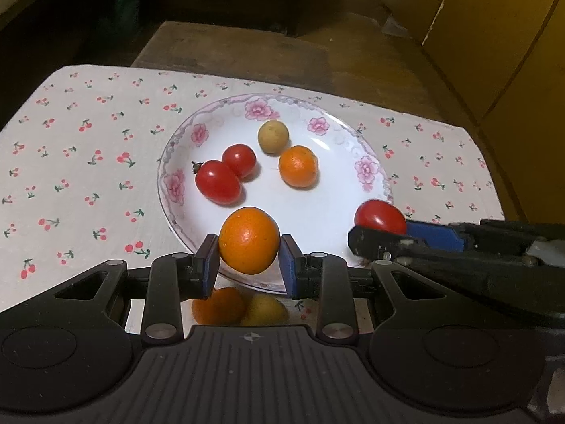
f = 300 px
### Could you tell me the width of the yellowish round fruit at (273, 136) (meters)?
About 0.028 meters

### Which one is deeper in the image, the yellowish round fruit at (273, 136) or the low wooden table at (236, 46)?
The low wooden table

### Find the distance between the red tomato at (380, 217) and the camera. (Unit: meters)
About 0.173 meters

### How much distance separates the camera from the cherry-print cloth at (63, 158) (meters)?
About 0.243 meters

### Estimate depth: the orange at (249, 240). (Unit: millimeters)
About 140 millimeters

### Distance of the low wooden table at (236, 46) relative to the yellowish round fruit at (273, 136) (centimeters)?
About 22.5 centimeters

